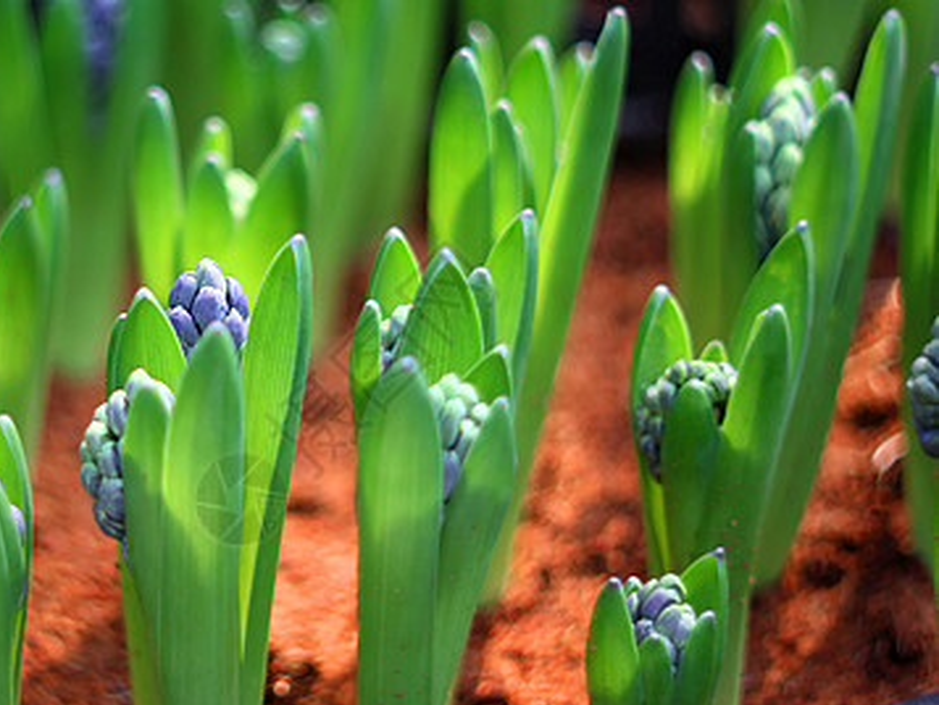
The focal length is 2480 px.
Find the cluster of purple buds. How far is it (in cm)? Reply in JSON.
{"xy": [779, 153], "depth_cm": 70.6}
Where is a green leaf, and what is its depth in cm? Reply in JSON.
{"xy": [272, 448], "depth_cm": 60.6}
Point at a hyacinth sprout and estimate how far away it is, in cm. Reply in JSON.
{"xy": [201, 485], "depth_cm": 57.4}
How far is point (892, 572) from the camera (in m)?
0.73
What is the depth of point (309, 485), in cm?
80.5
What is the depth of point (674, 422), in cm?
64.0
